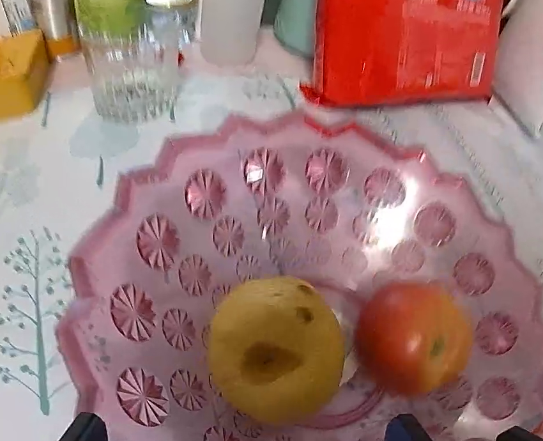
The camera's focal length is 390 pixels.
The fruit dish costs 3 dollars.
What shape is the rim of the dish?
It is roughly round with a scalloped, pointed edge.

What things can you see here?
Two fruits, a pink bowl, a glass, a red package, a patterned tabletop

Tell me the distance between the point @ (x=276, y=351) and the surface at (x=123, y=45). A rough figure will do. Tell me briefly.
About 10 in apart.

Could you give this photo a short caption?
Fruit in a pink bowl

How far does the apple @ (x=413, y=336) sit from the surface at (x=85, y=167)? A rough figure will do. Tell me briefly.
They're about 10 in apart.

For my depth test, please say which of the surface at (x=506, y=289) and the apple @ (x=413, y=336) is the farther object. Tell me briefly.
The surface at (x=506, y=289).

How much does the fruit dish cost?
3 dollars

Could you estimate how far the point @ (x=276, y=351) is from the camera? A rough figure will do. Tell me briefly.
It's roughly 6 in from the lens.

